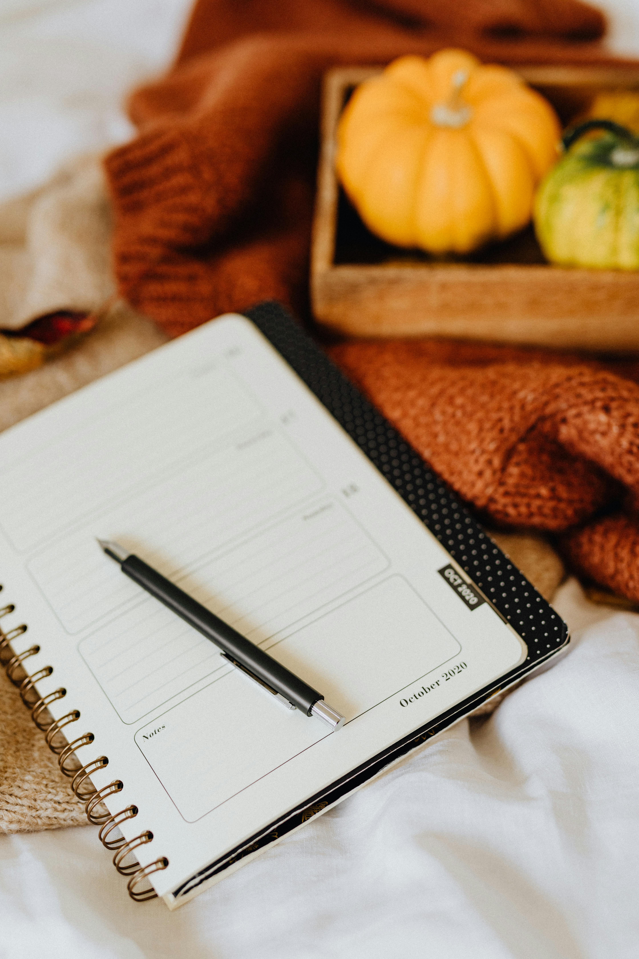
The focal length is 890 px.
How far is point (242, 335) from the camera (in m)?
0.42
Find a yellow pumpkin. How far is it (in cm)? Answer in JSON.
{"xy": [445, 152], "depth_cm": 44.0}
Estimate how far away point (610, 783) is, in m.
0.31
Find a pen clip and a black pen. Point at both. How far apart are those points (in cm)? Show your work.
Pen clip: pixel (259, 681), depth ≈ 33.1 cm
Black pen: pixel (228, 639), depth ≈ 33.5 cm
Gap across the image ≈ 1.9 cm
Depth gap = 33.5 - 33.1 = 0.4 cm
Straight-line distance = sqrt(gap across the image^2 + depth gap^2) = sqrt(1.9^2 + 0.4^2) = 1.9 cm
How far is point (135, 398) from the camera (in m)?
0.41
